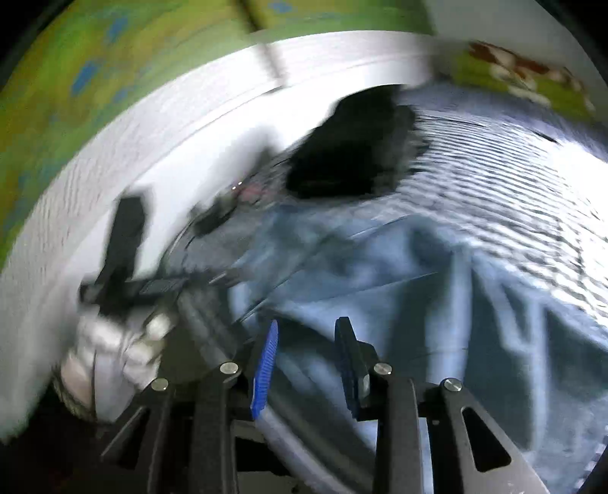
1. Which object lies further away from the lens, the spot at pixel (192, 199) or the spot at pixel (494, 358)? Tell me briefly.
The spot at pixel (192, 199) lies farther out.
2. Depth to the spot at pixel (415, 129), please. Tell me briefly.
37.1 cm or so.
3. Which is closer to the camera if you compare the spot at pixel (281, 143) and the spot at pixel (276, 309)? Tell me briefly.
The spot at pixel (276, 309) is nearer the lens.
4. What's the distance from my viewpoint to the spot at pixel (290, 350)? Tell me briefly.
Estimated at 21.9 cm.
